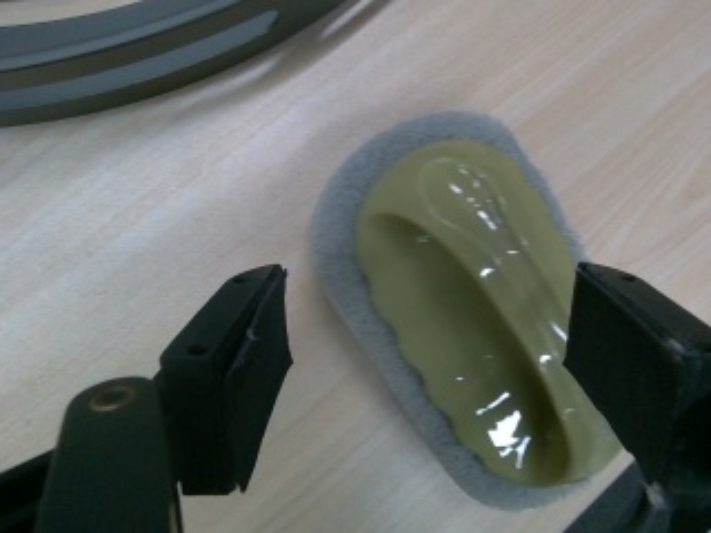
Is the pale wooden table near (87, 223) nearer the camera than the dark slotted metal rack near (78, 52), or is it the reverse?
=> dark slotted metal rack
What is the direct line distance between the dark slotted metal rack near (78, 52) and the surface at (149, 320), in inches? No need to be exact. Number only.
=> 3
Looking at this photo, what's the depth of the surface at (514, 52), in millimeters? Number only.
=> 173
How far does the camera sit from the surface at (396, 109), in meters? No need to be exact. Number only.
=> 0.17
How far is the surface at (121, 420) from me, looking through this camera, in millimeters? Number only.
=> 64
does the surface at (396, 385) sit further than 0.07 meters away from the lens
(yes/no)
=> yes
